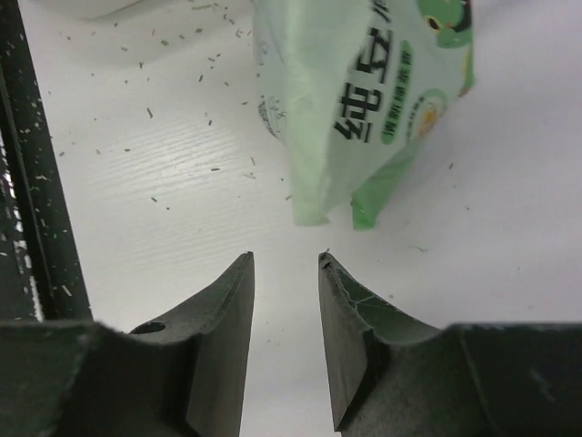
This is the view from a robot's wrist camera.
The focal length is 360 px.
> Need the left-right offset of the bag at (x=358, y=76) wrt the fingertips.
3.6 cm right
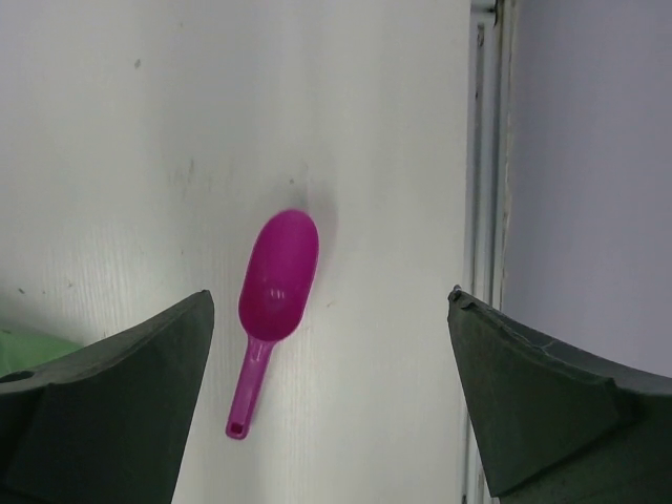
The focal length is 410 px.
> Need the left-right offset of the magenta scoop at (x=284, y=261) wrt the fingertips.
4.2 cm left
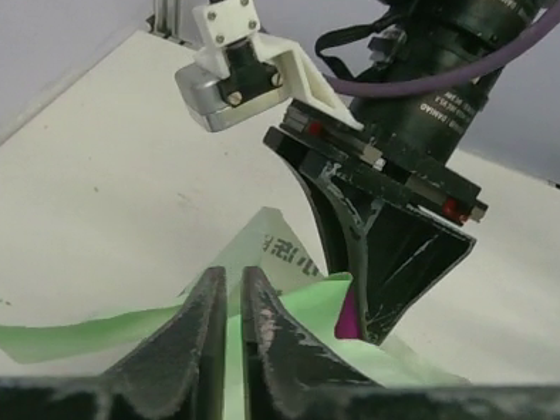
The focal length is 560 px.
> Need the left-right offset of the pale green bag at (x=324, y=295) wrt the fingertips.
4.6 cm right
